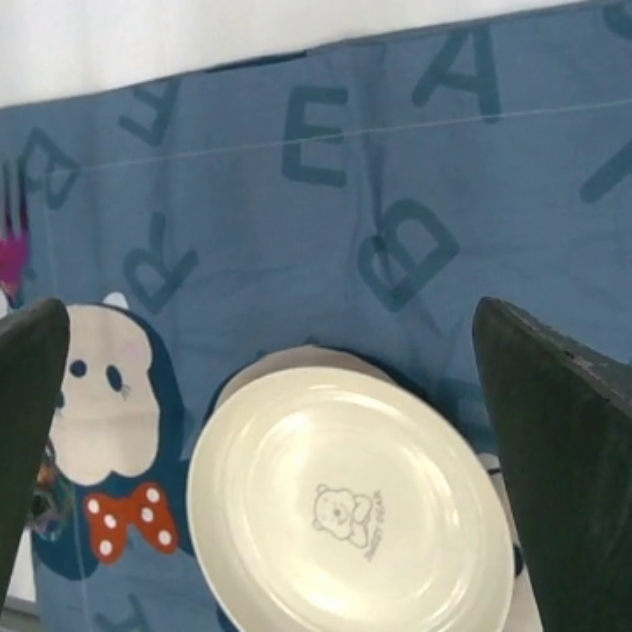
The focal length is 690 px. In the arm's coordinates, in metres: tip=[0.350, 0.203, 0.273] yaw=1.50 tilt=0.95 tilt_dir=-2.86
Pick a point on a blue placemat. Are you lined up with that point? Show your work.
Blue placemat: at (339, 193)
Where the gripper would land if lowered vertically: (468, 253)
Gap right in the picture ~ -0.077 m
Gap up in the picture ~ 0.033 m
Picture right, in the arm's axes = (cos(yaw), sin(yaw)) = (cos(1.50), sin(1.50)) = (0.071, 0.997)
Picture up, in the arm's axes = (-sin(yaw), cos(yaw)) = (-0.997, 0.071)
Move = gap right * picture right + gap up * picture up = -0.077 * (0.071, 0.997) + 0.033 * (-0.997, 0.071) = (-0.038, -0.074) m
New position = tip + move = (0.350, 0.203) + (-0.038, -0.074) = (0.312, 0.129) m
Distance to move = sqrt((-0.038)**2 + (-0.074)**2) = 0.083 m
Lined up (within 0.02 m)? 0.083 >= 0.02, so no
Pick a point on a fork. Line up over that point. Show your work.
Fork: at (2, 255)
Where the gripper would land if lowered vertically: (468, 253)
Gap right in the picture ~ -0.351 m
Gap up in the picture ~ -0.014 m
Picture right, in the arm's axes = (cos(yaw), sin(yaw)) = (cos(1.50), sin(1.50)) = (0.071, 0.997)
Picture up, in the arm's axes = (-sin(yaw), cos(yaw)) = (-0.997, 0.071)
Move = gap right * picture right + gap up * picture up = -0.351 * (0.071, 0.997) + (-0.014) * (-0.997, 0.071) = (-0.011, -0.351) m
New position = tip + move = (0.350, 0.203) + (-0.011, -0.351) = (0.339, -0.148) m
Distance to move = sqrt((-0.011)**2 + (-0.351)**2) = 0.351 m
Lined up before moving (within 0.02 m)? 0.351 >= 0.02, so no
